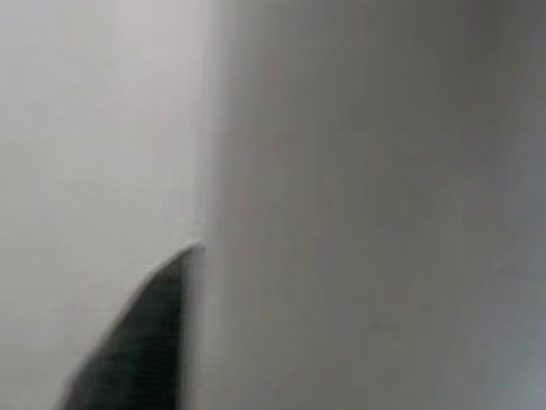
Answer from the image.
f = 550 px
If I drew a straight line from the spot at pixel (458, 266) to the spot at pixel (349, 82), how long would it be? In centimeters, please. Round it. Answer in JSON.
=> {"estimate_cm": 3}
From where this photo was taken, how far away is the spot at pixel (431, 199)? In centimeters, please. Round it. Answer in JSON.
=> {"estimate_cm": 7}
Let me know the depth of the spot at pixel (349, 82). In centimeters, please. Round it. Answer in JSON.
=> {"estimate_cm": 8}
The spot at pixel (331, 247) — depth? In centimeters, please. Round it. Answer in JSON.
=> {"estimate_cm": 8}
Tell me the distance between the camera and the spot at pixel (347, 74). In centimeters, please. Round it. Answer in JSON.
=> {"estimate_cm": 8}
Estimate, in the real 3D scene, the distance from the spot at pixel (347, 74) to the spot at pixel (321, 246). In centimeters, please. Round it. Answer in JSON.
=> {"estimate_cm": 3}
Next, the distance between the spot at pixel (455, 31) and the spot at pixel (331, 247). In centimeters, please. Round it. Answer in JSON.
=> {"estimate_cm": 3}
